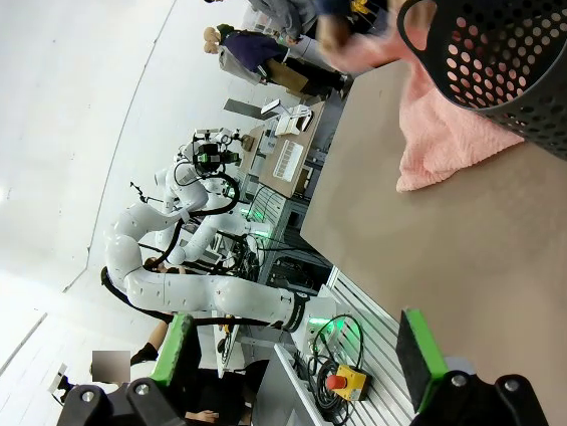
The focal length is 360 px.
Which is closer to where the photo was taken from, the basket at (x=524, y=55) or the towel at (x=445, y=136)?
basket
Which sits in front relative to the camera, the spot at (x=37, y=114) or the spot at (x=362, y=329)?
spot at (x=362, y=329)
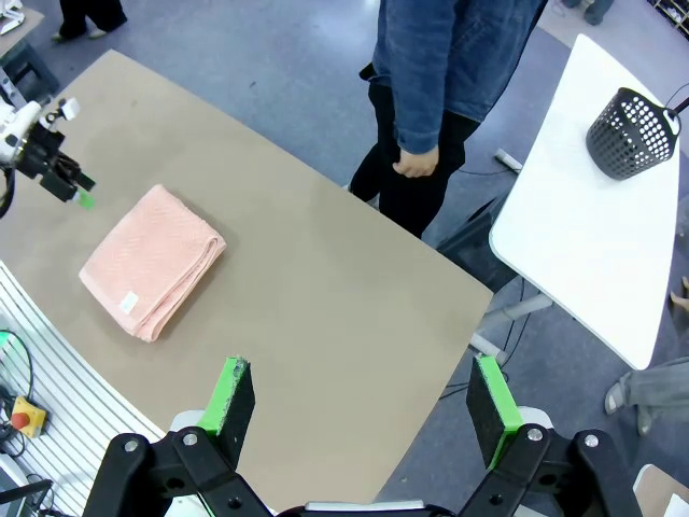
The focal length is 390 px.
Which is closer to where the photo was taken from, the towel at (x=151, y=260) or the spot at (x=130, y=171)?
towel at (x=151, y=260)
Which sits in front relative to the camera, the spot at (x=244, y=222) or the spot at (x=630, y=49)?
spot at (x=244, y=222)
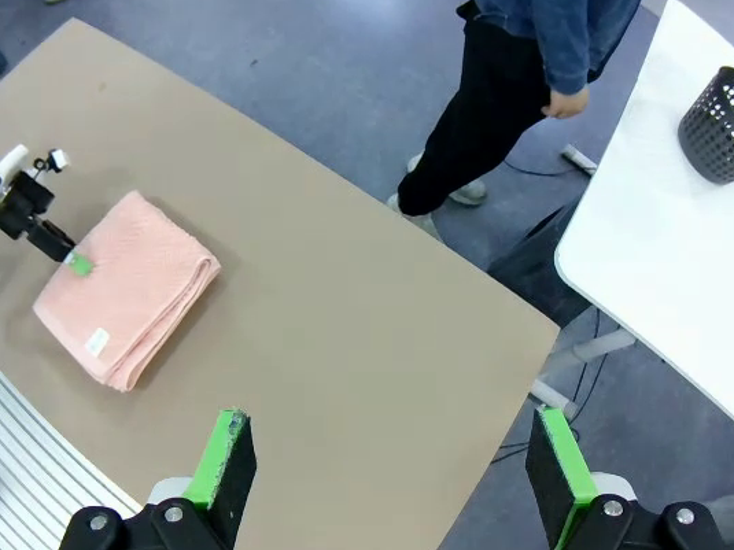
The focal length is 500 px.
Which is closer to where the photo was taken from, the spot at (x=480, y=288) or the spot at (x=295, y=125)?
spot at (x=480, y=288)
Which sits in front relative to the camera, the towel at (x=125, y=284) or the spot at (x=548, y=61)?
towel at (x=125, y=284)
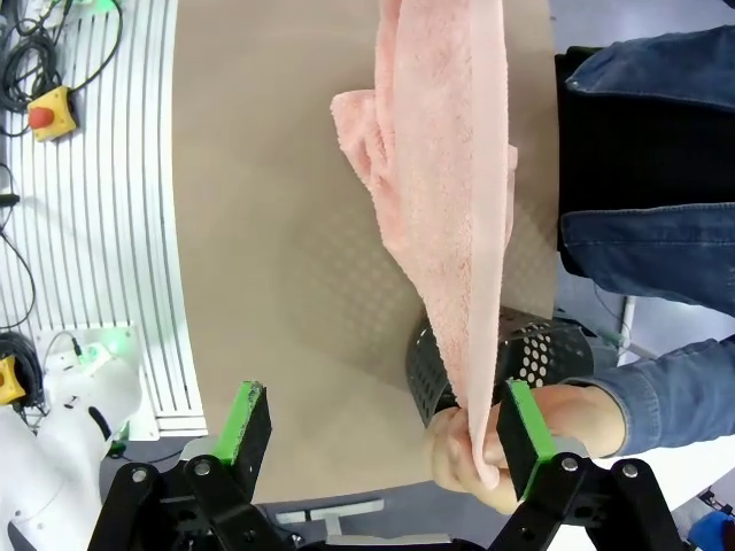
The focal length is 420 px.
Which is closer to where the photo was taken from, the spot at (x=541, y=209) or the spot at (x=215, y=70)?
spot at (x=215, y=70)
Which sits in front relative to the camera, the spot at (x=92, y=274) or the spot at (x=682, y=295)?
spot at (x=682, y=295)
